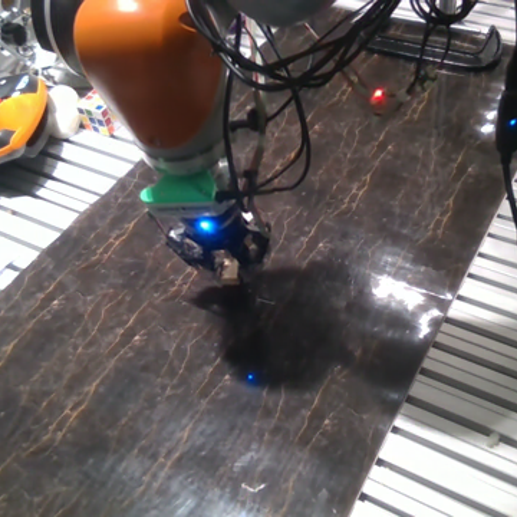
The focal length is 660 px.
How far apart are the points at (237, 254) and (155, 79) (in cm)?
31.7
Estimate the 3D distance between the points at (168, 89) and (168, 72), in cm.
1.9
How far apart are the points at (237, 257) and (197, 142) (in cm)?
22.6
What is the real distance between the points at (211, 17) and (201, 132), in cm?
11.1
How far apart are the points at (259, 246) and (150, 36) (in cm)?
34.3
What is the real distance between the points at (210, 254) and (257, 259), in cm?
6.2
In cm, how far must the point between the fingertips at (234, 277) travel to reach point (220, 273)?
2.1
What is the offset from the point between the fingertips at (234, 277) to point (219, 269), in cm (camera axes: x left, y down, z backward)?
2.0, -1.2, 1.4
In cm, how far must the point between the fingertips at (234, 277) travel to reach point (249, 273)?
3.2
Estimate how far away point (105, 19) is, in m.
0.565
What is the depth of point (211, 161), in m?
0.718
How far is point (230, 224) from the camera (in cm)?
80.8
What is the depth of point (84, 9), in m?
0.577
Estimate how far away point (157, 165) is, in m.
0.707
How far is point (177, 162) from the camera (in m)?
0.691
